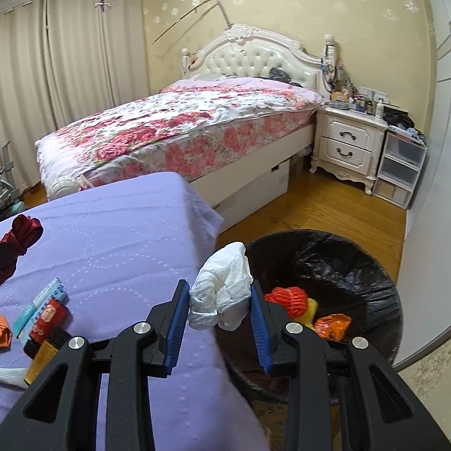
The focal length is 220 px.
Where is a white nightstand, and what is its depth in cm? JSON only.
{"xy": [348, 143], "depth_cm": 127.9}
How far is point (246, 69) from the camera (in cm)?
175.6
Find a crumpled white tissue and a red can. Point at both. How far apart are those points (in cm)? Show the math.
Crumpled white tissue: at (222, 287), depth ≈ 10.8 cm
Red can: at (49, 317), depth ≈ 15.3 cm
Gap across the image ≈ 17.3 cm
Depth gap = 15.3 - 10.8 = 4.5 cm
Distance = sqrt(gap across the image^2 + depth gap^2) = sqrt(17.3^2 + 4.5^2) = 17.9 cm
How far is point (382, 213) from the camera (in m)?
1.216
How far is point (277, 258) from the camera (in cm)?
36.5
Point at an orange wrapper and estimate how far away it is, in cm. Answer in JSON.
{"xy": [332, 325], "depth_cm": 28.5}
